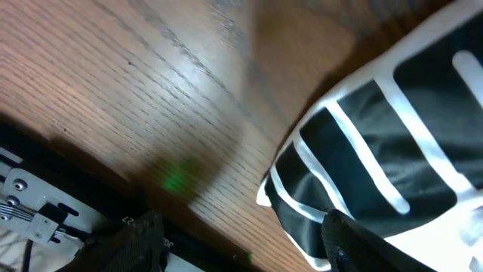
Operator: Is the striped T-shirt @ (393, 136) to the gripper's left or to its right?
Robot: Right
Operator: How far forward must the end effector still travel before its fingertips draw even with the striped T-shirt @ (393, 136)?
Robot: 4 cm
